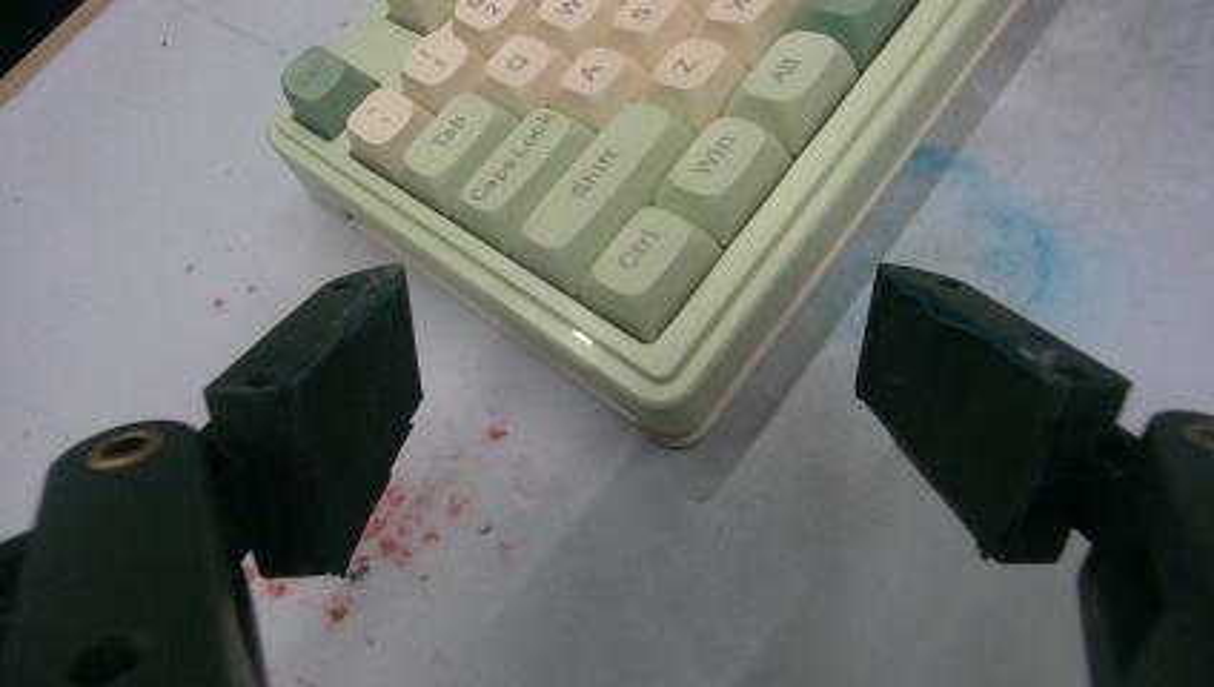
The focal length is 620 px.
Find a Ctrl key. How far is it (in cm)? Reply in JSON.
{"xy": [651, 259], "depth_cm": 11.1}
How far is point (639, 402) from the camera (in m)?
0.11
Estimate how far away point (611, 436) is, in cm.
13.0
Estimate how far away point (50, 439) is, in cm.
18.4
